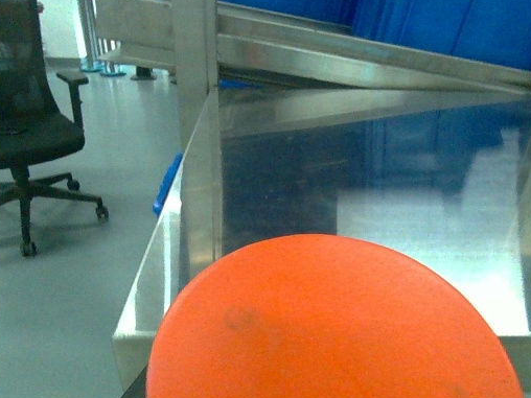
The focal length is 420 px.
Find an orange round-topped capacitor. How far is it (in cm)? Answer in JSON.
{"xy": [318, 355], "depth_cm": 6.3}
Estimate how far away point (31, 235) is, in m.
1.783
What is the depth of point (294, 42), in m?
0.696
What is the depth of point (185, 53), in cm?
64.6
